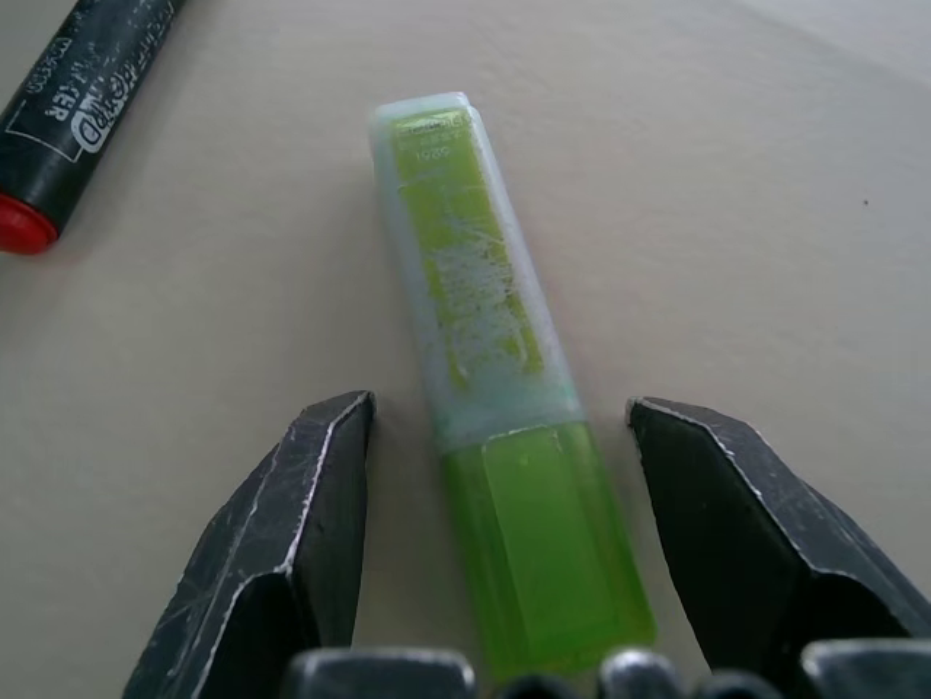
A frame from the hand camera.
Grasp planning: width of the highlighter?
about 24 mm

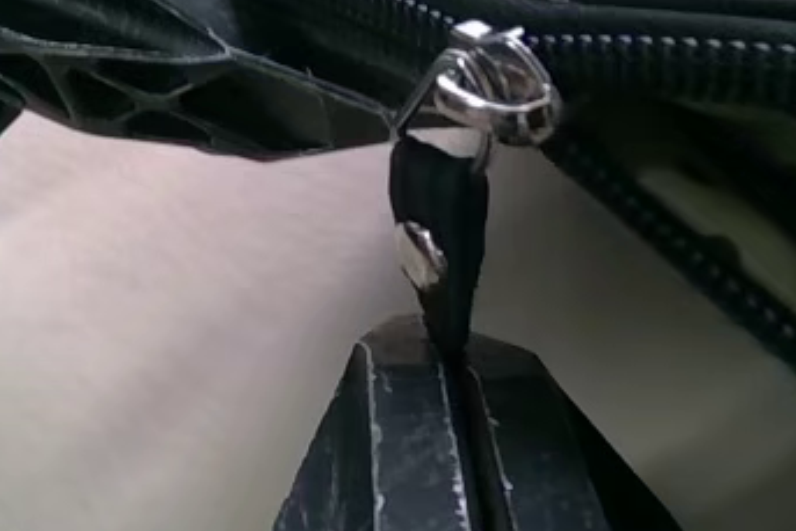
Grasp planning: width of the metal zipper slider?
about 10 mm

